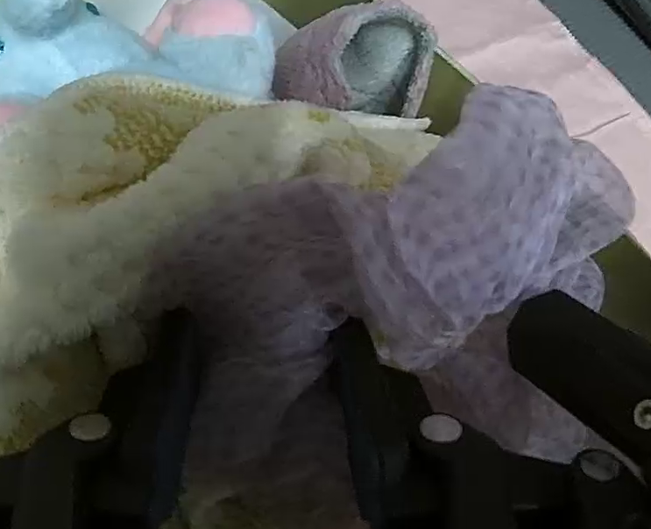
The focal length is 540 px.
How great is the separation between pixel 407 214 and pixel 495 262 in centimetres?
1.9

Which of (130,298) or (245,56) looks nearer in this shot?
(130,298)

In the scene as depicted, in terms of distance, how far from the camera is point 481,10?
1.086 feet

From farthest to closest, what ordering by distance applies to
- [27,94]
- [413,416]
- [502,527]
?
[27,94]
[413,416]
[502,527]

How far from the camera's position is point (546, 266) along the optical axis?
98 mm

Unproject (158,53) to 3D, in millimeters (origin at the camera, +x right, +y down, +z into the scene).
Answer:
(-44, -55, 128)

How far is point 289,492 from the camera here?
0.101m

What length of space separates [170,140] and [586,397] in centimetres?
8.7

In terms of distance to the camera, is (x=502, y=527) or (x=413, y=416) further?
(x=413, y=416)

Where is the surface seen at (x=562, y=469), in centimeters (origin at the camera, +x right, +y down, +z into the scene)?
(3.8, 3.3, 7.5)

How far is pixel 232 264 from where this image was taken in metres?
0.086

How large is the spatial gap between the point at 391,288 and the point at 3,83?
0.392 ft

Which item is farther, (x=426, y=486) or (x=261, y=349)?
(x=261, y=349)

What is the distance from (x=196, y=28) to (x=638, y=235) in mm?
276

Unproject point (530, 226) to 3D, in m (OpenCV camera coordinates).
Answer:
(0.036, -0.006, 0.089)

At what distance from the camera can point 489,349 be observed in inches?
3.86

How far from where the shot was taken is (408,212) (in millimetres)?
81

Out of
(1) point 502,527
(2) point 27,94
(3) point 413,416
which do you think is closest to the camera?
(1) point 502,527

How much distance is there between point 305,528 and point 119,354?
5.2 cm

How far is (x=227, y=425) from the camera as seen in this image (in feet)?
0.312

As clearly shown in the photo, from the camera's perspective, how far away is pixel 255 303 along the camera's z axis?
9.0 centimetres

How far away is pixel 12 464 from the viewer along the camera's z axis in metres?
0.070
